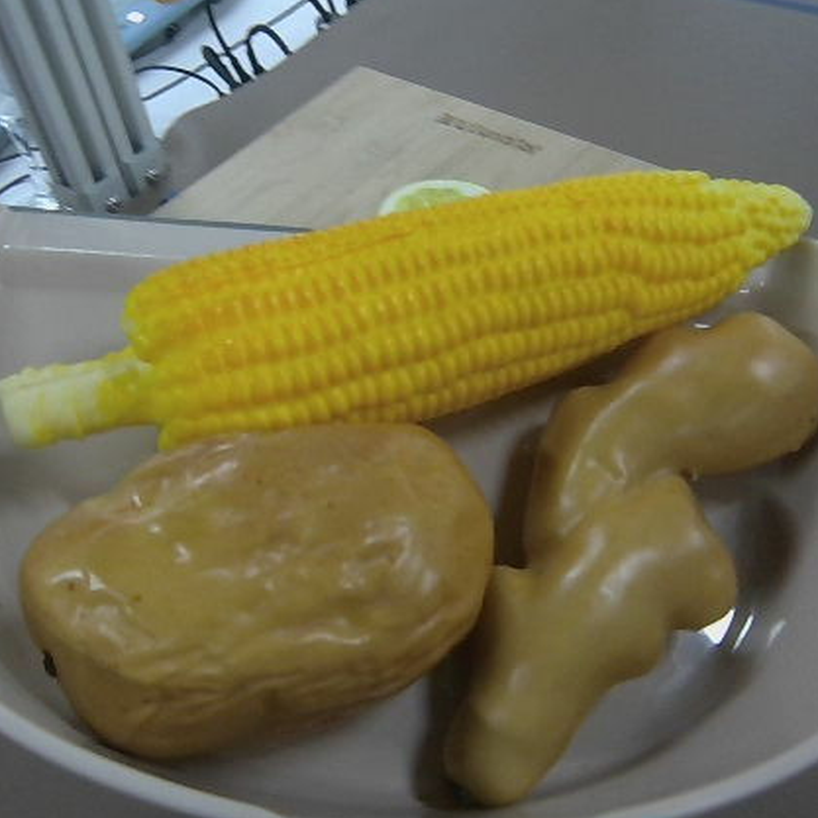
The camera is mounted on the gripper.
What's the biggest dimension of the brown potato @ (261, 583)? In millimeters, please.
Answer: 84 mm
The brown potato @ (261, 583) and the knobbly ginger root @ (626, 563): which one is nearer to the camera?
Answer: the brown potato
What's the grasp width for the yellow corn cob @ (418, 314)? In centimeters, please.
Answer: 4.5 cm
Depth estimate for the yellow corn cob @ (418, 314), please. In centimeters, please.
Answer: 19.1 cm
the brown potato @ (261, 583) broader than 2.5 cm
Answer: yes
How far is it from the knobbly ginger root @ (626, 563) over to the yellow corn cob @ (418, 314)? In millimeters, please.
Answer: 66 mm
